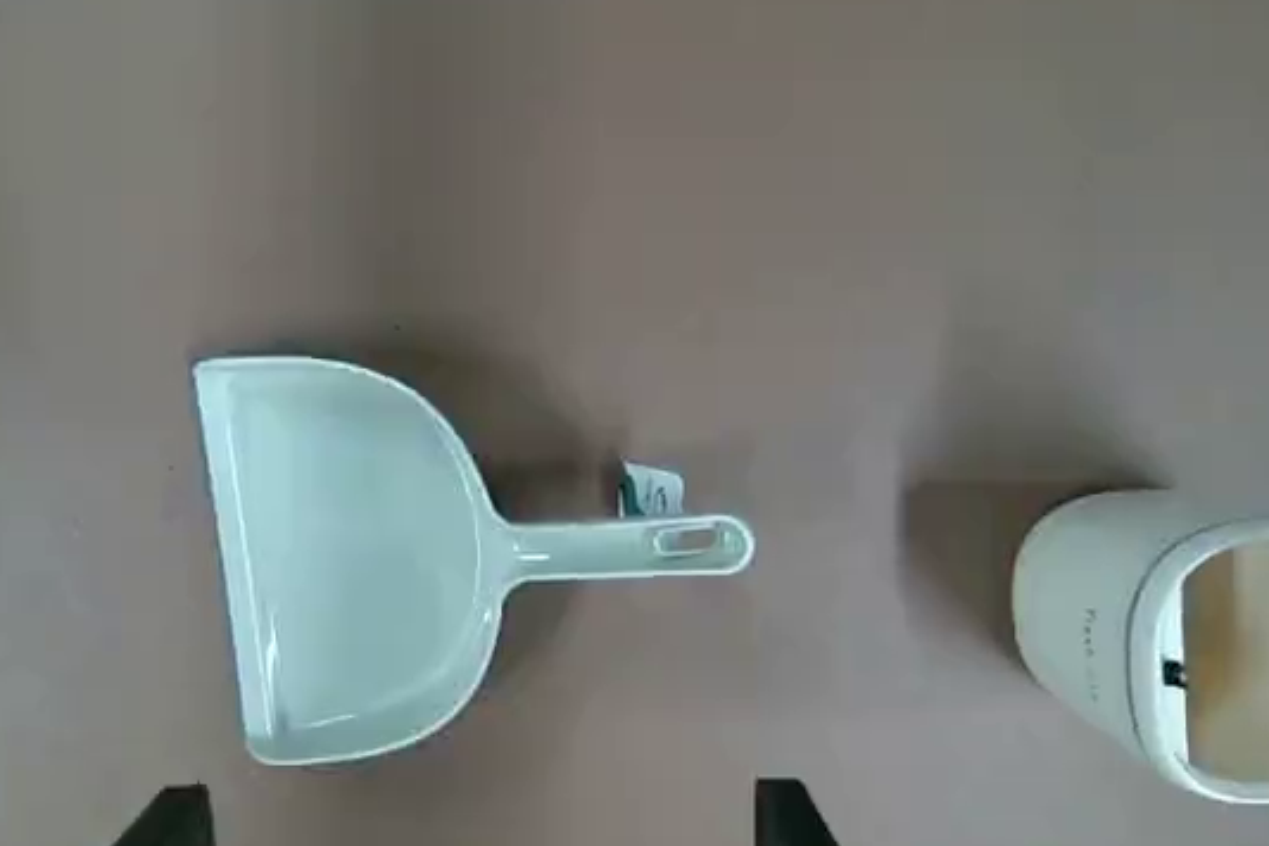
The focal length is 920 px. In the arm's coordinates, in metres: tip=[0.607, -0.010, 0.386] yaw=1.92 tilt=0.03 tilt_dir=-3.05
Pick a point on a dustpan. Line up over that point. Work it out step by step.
Dustpan: pixel (360, 557)
Spot straight below the gripper: (525, 502)
Gap right in the picture ≈ -0.095 m
Gap up in the picture ≈ -0.031 m
Picture right, in the arm's axes = (cos(yaw), sin(yaw)) = (cos(1.92), sin(1.92)) = (-0.342, 0.940)
Picture up, in the arm's axes = (-sin(yaw), cos(yaw)) = (-0.940, -0.342)
Move = gap right × picture right + gap up × picture up = -0.095 × (-0.342, 0.940) + (-0.031) × (-0.940, -0.342) = (0.062, -0.079) m
New position = tip + move = (0.607, -0.010) + (0.062, -0.079) = (0.669, -0.089) m
Distance to move = √(0.062² + (-0.079)²) = 0.100 m
Lined up to begin with (within 0.02 m)? 0.100 ≥ 0.02, so no
